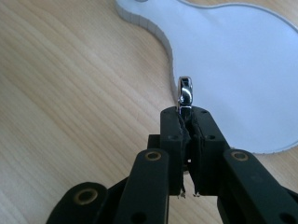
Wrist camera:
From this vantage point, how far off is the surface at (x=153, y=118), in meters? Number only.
0.199
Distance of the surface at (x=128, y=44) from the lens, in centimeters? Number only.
21.7
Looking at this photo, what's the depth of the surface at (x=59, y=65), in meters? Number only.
0.209
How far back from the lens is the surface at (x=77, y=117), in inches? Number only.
7.7
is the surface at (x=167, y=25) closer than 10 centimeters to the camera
nope
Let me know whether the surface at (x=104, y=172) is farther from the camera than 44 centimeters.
nope
